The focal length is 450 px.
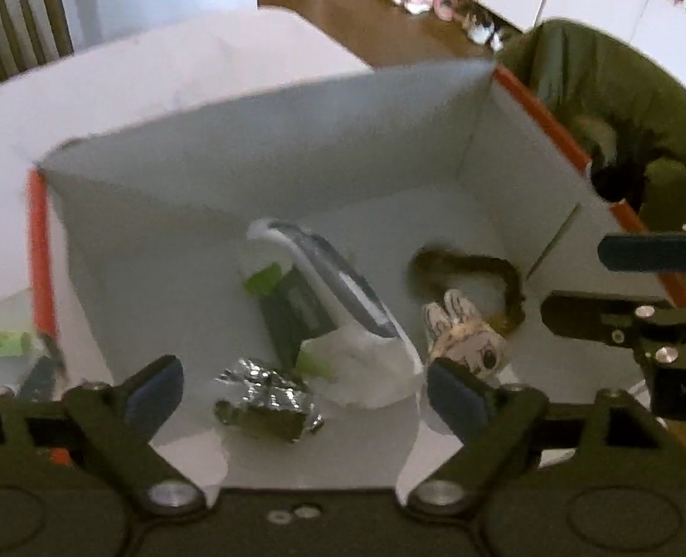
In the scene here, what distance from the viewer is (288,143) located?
0.235 m

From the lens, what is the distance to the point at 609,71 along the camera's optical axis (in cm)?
50.0

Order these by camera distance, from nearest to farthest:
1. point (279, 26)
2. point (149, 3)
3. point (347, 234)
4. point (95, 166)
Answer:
point (95, 166)
point (347, 234)
point (279, 26)
point (149, 3)

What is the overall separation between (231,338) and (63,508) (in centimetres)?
19.8

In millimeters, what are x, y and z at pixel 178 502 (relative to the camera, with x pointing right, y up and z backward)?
(-23, -33, -57)

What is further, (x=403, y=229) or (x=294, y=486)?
(x=403, y=229)

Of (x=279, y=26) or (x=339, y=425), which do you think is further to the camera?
(x=279, y=26)

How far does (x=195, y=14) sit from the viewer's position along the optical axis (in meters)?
1.026

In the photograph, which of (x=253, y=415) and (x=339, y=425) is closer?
(x=253, y=415)

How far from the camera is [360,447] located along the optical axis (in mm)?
225

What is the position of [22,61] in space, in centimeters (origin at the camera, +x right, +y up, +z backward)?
(-71.4, 48.5, -74.1)

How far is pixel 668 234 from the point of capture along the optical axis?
16.1 centimetres

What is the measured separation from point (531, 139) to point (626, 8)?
1.557m

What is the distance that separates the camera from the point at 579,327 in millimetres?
153

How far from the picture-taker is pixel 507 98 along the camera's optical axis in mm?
252

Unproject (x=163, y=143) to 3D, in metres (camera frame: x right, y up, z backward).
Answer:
(-0.085, 0.064, -0.198)

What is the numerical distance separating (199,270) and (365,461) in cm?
14.7

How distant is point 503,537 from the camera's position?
0.167 ft

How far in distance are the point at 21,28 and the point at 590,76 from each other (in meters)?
1.091

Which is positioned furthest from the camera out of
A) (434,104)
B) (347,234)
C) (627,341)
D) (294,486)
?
(347,234)

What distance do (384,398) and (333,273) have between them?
0.217 feet

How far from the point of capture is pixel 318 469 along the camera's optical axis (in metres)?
0.217

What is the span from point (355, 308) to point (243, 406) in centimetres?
6.8
